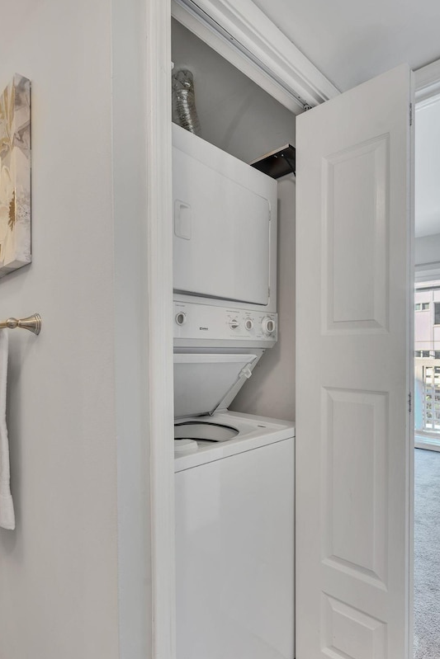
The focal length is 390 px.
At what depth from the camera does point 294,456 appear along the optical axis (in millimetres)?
1467

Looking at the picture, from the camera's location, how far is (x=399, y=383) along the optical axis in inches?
47.8

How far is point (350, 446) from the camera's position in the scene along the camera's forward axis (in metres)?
1.33

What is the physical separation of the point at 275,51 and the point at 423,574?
2.55 metres

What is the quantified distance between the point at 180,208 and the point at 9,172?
520 mm

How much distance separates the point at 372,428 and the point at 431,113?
82.5 inches

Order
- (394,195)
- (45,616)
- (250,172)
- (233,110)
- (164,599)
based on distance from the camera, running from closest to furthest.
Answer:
(164,599), (45,616), (394,195), (250,172), (233,110)

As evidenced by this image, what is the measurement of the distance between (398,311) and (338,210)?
42 cm

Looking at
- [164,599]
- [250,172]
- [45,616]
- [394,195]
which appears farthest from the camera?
[250,172]

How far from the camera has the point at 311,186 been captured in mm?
1474

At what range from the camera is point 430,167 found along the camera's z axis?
3.13 metres

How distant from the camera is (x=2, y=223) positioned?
1.26 m

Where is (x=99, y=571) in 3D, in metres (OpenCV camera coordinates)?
(-0.28, 0.55, 0.86)

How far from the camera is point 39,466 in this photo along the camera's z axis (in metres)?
1.14

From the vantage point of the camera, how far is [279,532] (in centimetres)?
137

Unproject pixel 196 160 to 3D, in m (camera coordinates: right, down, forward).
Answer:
(-0.08, -0.54, 1.31)

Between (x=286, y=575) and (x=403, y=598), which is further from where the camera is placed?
(x=286, y=575)

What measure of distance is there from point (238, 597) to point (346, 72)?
6.16ft

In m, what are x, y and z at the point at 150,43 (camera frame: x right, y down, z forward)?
(-0.16, -0.64, 0.94)

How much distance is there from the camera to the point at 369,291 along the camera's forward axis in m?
1.31

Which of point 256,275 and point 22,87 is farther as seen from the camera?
point 256,275

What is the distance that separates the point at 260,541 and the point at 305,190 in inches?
49.8

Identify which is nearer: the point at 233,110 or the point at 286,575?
the point at 286,575
